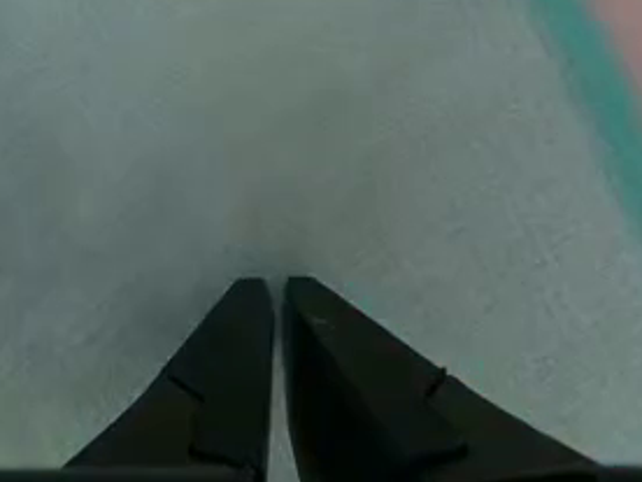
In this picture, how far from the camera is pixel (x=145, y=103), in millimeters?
103 millimeters
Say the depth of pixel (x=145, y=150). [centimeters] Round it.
11 centimeters
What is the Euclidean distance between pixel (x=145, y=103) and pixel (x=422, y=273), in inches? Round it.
2 inches
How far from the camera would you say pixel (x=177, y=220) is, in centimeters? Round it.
11 centimeters
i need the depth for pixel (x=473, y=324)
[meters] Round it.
0.12 meters
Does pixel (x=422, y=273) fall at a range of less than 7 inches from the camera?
Yes
